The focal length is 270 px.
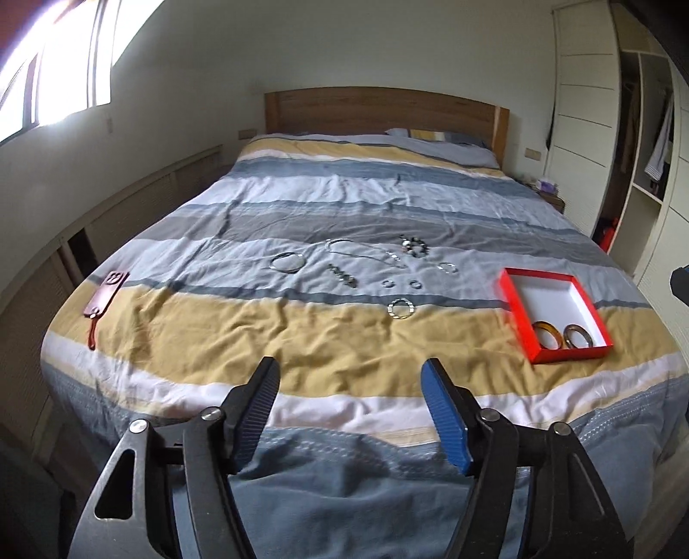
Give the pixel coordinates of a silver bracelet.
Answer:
(401, 307)

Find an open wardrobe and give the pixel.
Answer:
(634,151)

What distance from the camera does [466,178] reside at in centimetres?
117.9

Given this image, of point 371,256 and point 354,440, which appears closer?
point 354,440

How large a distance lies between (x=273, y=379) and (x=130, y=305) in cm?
47.0

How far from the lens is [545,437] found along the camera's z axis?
5.9 centimetres

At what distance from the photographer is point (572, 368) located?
1.010ft

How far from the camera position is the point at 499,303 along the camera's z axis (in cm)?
43.5

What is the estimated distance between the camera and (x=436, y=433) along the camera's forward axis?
24.3 cm

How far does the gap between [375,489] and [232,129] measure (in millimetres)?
2383

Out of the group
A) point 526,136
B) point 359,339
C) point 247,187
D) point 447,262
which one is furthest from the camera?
point 526,136

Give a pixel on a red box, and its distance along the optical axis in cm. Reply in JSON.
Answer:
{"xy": [555, 316], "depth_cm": 40.8}

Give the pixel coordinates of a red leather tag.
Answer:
(103, 296)

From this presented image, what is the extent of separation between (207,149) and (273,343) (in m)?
2.034

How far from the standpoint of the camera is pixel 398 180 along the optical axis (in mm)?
1037

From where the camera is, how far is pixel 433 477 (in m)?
0.217

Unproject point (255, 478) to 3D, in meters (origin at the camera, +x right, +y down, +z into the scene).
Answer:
(-0.095, 0.186, 0.207)

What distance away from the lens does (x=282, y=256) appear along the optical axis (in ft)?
1.761

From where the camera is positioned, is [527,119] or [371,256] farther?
[527,119]

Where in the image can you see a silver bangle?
(287, 260)

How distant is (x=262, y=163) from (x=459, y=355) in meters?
1.331

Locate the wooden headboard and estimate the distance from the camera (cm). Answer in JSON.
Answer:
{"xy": [383, 106], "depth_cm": 155.3}

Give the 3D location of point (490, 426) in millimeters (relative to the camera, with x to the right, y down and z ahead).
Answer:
(42, 40, 65)
